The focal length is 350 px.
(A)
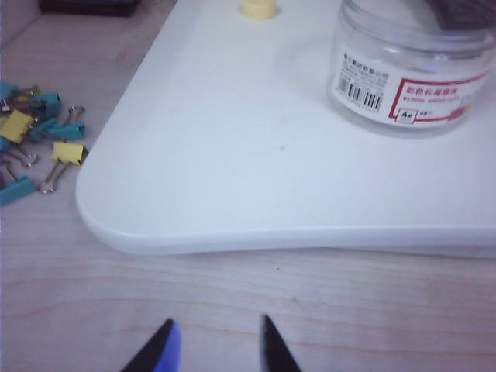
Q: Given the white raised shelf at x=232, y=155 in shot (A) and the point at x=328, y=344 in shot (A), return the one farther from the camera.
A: white raised shelf at x=232, y=155 in shot (A)
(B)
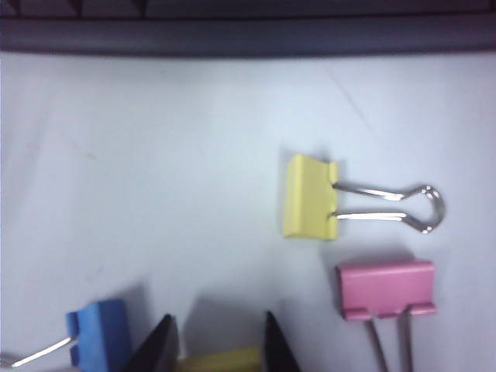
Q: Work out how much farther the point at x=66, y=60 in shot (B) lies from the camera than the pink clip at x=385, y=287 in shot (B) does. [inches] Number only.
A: 1.3
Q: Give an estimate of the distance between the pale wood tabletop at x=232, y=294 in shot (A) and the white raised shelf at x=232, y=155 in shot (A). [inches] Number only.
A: 3.3
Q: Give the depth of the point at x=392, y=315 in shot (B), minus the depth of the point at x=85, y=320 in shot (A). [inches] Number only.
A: -3.7
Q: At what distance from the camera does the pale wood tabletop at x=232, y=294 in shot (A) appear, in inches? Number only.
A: 7.8
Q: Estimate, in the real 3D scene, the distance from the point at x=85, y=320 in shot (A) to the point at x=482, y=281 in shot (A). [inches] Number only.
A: 8.8
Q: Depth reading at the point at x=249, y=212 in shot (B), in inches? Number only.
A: 4.3
